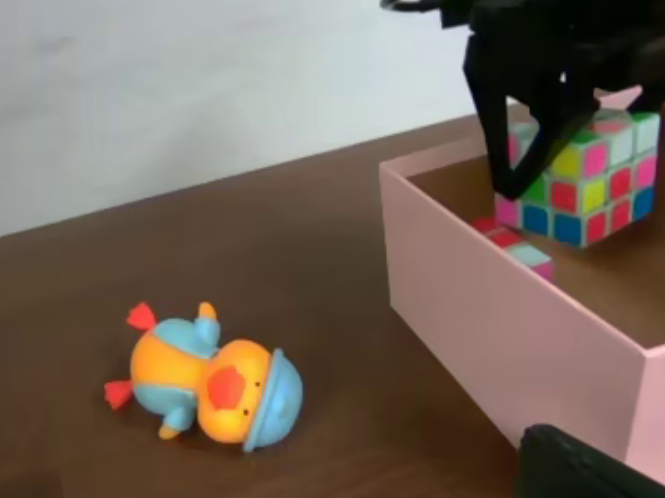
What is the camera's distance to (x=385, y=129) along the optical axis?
656mm

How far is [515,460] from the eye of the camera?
0.293 meters

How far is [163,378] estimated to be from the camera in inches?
11.93

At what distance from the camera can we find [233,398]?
0.933 ft

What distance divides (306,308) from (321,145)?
275 mm

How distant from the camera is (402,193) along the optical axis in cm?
33.2

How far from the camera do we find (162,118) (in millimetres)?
569

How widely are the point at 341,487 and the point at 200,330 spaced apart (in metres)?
0.108

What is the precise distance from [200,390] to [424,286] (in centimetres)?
13.5

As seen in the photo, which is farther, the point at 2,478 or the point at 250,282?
the point at 250,282

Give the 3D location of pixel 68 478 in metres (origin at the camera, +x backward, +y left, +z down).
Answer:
(-0.301, 0.141, 0.124)

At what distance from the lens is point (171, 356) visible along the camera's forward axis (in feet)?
1.003

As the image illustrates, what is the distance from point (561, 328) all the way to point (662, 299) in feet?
0.585

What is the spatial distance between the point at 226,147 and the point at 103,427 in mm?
347

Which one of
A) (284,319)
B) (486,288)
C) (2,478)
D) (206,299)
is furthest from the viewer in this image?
(206,299)

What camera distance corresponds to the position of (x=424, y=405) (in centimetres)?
32.6

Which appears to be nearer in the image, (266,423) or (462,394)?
(266,423)

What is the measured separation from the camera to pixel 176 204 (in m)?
0.577

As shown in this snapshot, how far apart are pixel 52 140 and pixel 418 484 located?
0.457 m

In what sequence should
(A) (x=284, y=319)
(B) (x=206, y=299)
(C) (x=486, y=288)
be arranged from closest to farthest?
(C) (x=486, y=288)
(A) (x=284, y=319)
(B) (x=206, y=299)

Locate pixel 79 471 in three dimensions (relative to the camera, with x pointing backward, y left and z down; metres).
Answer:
(-0.304, 0.136, 0.121)

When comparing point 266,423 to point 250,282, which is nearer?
point 266,423

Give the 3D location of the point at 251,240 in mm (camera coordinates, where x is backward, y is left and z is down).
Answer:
(-498, 69, -7)
